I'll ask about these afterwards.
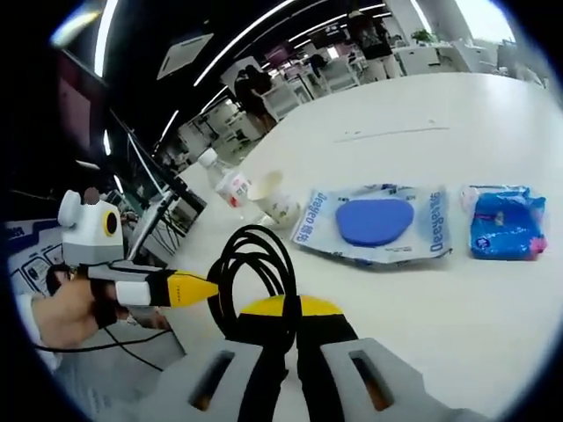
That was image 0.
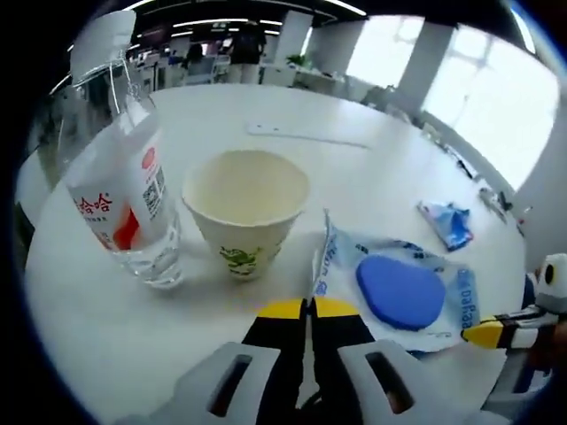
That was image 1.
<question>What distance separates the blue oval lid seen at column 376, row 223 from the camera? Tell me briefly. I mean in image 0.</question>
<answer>Roughly 21.6 centimetres.</answer>
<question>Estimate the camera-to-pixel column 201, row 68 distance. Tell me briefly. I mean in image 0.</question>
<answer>I'd estimate 328.7 centimetres.</answer>
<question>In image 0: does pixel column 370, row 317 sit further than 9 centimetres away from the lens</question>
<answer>Yes.</answer>
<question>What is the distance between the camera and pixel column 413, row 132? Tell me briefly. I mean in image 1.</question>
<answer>Approximately 85.7 centimetres.</answer>
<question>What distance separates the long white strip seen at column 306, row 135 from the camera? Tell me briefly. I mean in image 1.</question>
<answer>Roughly 35.8 centimetres.</answer>
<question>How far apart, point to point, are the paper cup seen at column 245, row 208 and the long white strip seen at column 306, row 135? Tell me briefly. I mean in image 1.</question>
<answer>I get 27.5 centimetres.</answer>
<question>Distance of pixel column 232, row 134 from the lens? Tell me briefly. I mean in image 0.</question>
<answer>The depth is 435.6 centimetres.</answer>
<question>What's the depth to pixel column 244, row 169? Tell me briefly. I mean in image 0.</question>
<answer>67.3 centimetres or so.</answer>
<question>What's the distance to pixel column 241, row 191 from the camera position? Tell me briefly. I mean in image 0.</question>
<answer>About 31.7 centimetres from the camera.</answer>
